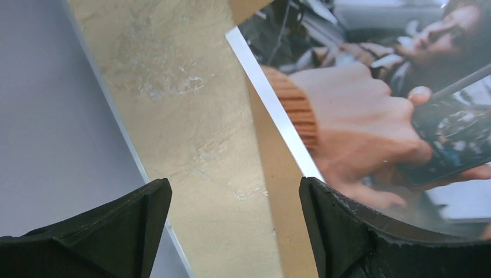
The forward distance from the fingertips along the gripper's pointing direction to the plain brown hardboard sheet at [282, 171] is 84mm.
The lateral correction needed for the plain brown hardboard sheet is to the right.
